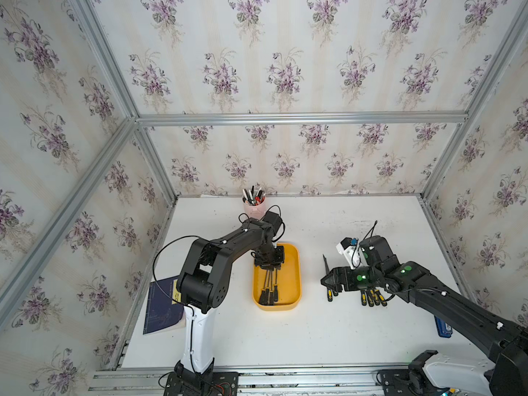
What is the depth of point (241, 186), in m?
1.228
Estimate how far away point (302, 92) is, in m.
0.922
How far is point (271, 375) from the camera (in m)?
0.781
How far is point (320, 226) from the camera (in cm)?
112.7
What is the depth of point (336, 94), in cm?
93.4
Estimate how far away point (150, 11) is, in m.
0.740
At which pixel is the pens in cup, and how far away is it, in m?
(250, 197), 1.091 m
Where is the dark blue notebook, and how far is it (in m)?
(161, 314), 0.870 m
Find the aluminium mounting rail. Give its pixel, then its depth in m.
(311, 386), 0.763 m
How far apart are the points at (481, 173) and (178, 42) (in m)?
1.080
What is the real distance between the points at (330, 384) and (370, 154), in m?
0.857
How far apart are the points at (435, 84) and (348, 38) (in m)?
0.342
